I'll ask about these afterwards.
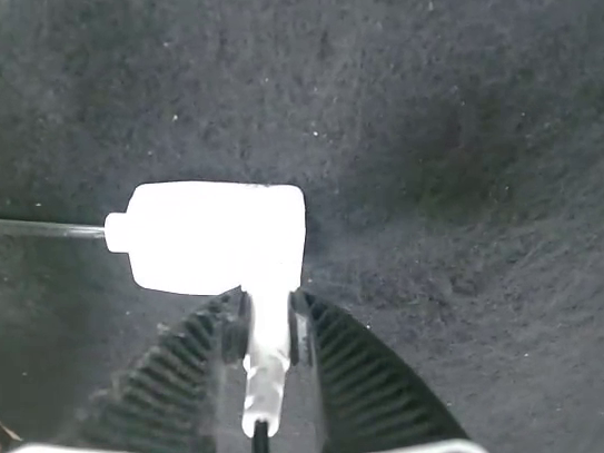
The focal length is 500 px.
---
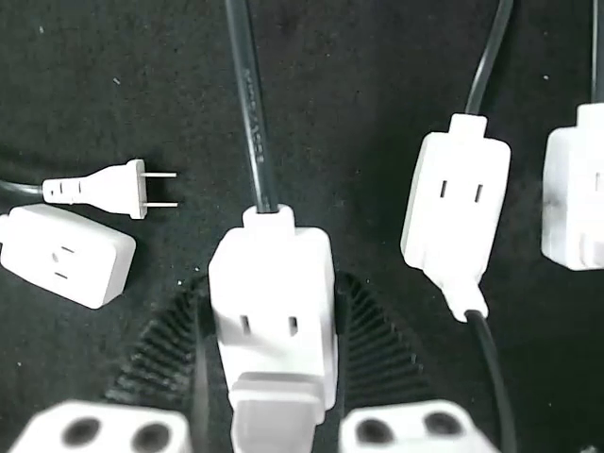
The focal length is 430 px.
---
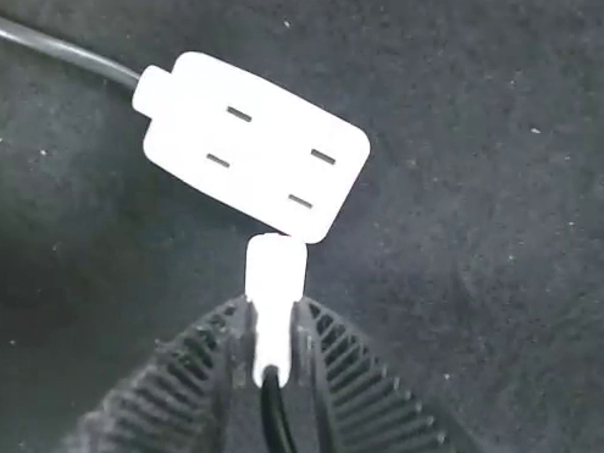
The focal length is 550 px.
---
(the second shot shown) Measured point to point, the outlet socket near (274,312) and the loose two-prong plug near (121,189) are 8.6 cm apart.
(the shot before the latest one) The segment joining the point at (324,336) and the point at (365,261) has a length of 6.3 cm.
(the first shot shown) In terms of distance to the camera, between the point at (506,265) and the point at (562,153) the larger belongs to the point at (506,265).
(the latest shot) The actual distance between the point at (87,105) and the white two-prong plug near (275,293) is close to 6.9 cm.
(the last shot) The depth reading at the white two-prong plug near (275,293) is 13.2 cm.
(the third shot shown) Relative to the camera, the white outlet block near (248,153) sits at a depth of 13.2 cm.
